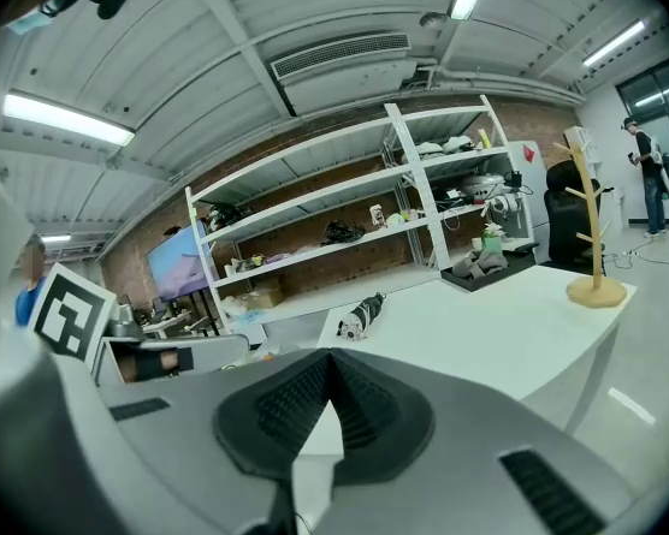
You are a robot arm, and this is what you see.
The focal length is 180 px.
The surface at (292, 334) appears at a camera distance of 199.7cm.
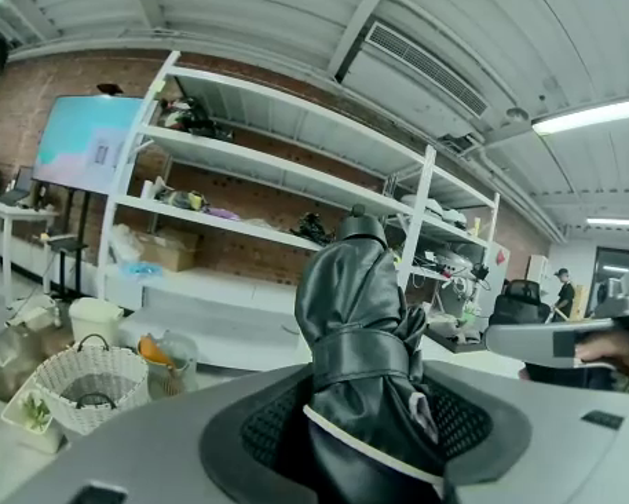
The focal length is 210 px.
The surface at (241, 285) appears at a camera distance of 151.5cm.
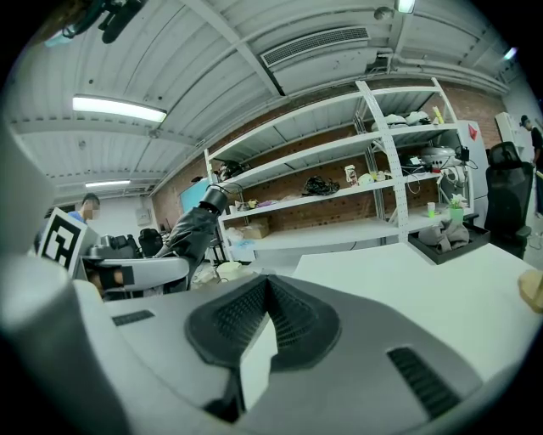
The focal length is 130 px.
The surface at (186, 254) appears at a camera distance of 13.8cm.
